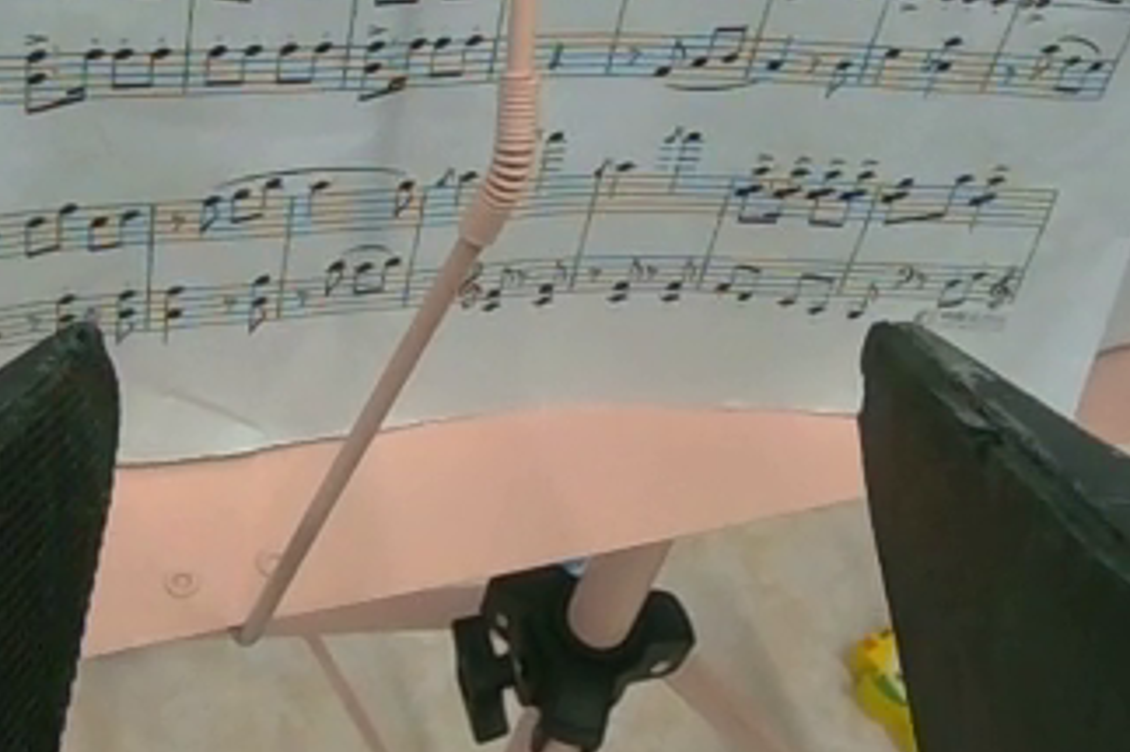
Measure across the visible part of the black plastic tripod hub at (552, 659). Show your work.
Real size ≈ 5.5 cm
Edges: (456, 641), (645, 678)
Apparent size = √((645 - 456)² + (678 - 641)²) = 193 px
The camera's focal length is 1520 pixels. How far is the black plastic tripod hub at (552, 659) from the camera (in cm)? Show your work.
Distance from the camera = focal length · real size / apparent size = 1520 · 5.5 / 193 = 43.3 cm
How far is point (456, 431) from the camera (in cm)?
24.3
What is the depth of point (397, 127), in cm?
20.7
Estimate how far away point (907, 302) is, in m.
0.251
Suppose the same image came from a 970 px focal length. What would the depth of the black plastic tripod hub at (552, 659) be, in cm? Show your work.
Distance from the camera = focal length · real size / apparent size = 970 · 5.5 / 193 = 27.6 cm
